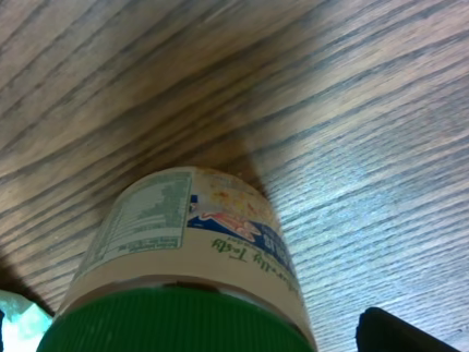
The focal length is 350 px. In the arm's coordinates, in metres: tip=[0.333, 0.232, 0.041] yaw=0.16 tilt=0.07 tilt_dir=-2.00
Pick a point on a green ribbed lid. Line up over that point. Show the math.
Green ribbed lid: pixel (166, 339)
Going straight down, the gripper lands at: (193, 228)
Error right in the picture ~ -0.003 m
Error up in the picture ~ 0.028 m, ignoring height (the point only appears below the landing spot because of the viewpoint)
Picture right, in the arm's axes = (cos(yaw), sin(yaw)) = (cos(0.16), sin(0.16)) = (0.987, 0.159)
Picture up, in the arm's axes = (-sin(yaw), cos(yaw)) = (-0.159, 0.987)
Move = error right * picture right + error up * picture up = -0.003 * (0.987, 0.159) + 0.028 * (-0.159, 0.987) = (-0.007, 0.027) m
New position = tip + move = (0.333, 0.232) + (-0.007, 0.027) = (0.326, 0.259) m
Length of the move = sqrt((-0.007)**2 + 0.027**2) = 0.028 m
Lined up to begin with (within 0.02 m)? 0.028 >= 0.02, so no
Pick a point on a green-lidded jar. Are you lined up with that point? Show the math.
Green-lidded jar: pixel (183, 317)
Going straight down, the gripper lands at: (193, 228)
Error right in the picture ~ 0.001 m
Error up in the picture ~ 0.028 m, ignoring height (the point only appears below the landing spot because of the viewpoint)
Picture right, in the arm's axes = (cos(yaw), sin(yaw)) = (cos(0.16), sin(0.16)) = (0.987, 0.159)
Picture up, in the arm's axes = (-sin(yaw), cos(yaw)) = (-0.159, 0.987)
Move = error right * picture right + error up * picture up = 0.001 * (0.987, 0.159) + 0.028 * (-0.159, 0.987) = (-0.003, 0.028) m
New position = tip + move = (0.333, 0.232) + (-0.003, 0.028) = (0.330, 0.260) m
Length of the move = sqrt((-0.003)**2 + 0.028**2) = 0.028 m
Lined up (within 0.02 m)? 0.028 >= 0.02, so no
